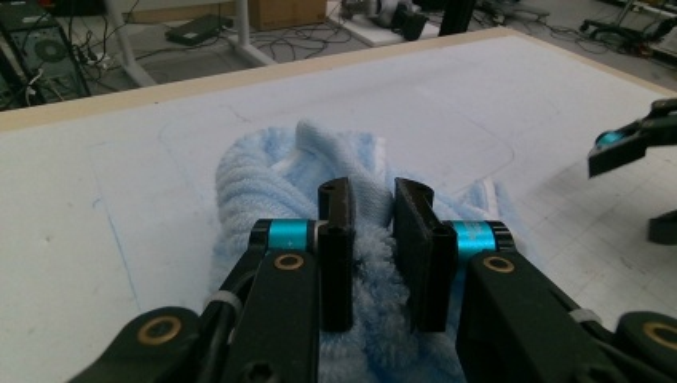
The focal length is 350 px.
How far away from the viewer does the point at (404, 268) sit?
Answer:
Approximately 3.9 inches.
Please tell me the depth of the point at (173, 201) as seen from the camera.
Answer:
9.4 inches, roughly.
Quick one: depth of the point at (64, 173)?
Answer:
It's roughly 9.8 inches from the lens.
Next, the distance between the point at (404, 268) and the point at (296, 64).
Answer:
approx 15.0 inches
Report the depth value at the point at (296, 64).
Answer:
About 16.8 inches from the camera.
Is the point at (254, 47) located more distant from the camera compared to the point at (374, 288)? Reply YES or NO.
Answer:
YES
